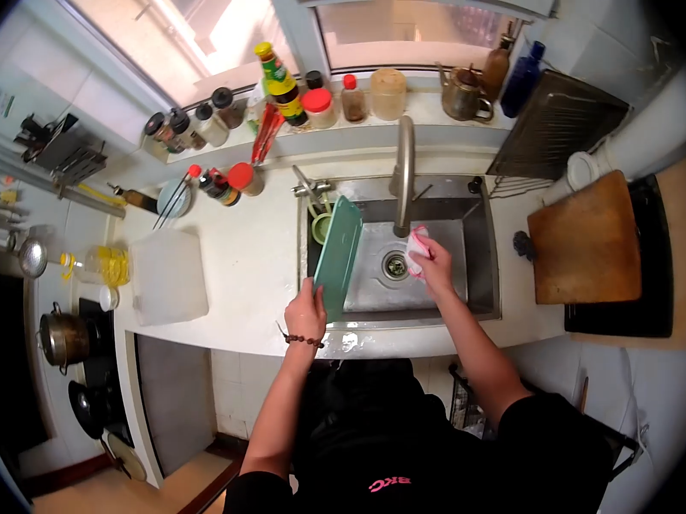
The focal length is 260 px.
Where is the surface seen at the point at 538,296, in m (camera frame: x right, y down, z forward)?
(0.590, 0.121, 0.628)

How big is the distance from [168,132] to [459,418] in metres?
1.876

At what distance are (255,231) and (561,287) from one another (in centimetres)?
91.4

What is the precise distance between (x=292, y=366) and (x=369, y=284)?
0.572 m

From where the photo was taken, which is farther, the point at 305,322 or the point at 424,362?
the point at 424,362

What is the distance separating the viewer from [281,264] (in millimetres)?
755

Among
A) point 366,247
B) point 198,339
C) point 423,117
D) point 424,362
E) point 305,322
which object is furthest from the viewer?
point 424,362

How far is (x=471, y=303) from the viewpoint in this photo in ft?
2.833

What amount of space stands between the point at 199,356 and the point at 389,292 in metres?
1.330

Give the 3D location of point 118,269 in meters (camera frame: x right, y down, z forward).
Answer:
(-0.885, 0.057, 0.760)

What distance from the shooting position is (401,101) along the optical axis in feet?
1.857

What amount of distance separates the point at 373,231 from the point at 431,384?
99.6cm

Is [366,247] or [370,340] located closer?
[370,340]

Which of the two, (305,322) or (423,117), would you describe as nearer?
(305,322)

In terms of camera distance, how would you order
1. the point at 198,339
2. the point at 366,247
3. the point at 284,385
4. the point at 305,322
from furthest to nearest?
the point at 366,247
the point at 198,339
the point at 305,322
the point at 284,385

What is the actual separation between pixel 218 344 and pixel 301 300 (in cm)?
43.7

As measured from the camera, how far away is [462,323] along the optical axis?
18.23 inches

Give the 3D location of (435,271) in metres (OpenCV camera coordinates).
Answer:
(0.188, 0.029, 0.514)

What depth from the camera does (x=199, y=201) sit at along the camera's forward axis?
0.842 meters

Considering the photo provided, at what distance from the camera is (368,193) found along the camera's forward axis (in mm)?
778

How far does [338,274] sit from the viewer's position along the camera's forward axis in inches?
24.34

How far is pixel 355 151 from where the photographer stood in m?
0.725

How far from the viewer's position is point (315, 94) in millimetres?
543
